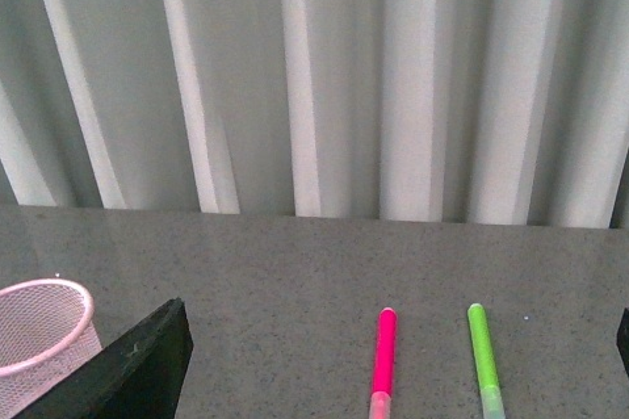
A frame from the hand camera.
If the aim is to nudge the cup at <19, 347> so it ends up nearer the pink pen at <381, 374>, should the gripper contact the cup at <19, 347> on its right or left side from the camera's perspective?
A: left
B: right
A
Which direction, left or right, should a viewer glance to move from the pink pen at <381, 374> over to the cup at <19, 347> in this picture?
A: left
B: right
A
